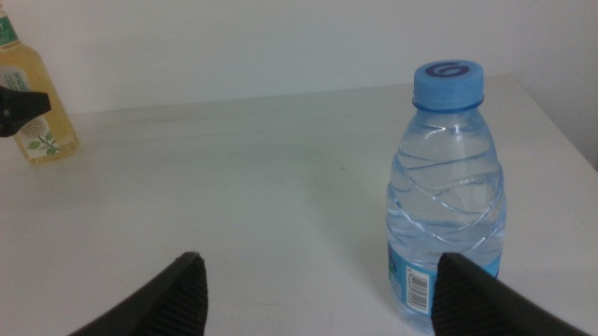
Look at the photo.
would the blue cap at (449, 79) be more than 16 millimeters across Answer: Yes.
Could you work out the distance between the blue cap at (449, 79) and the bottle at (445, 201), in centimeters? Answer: 5.9 centimeters.
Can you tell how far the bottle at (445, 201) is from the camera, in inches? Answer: 8.1 inches.
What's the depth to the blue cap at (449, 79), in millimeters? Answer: 185 millimeters.
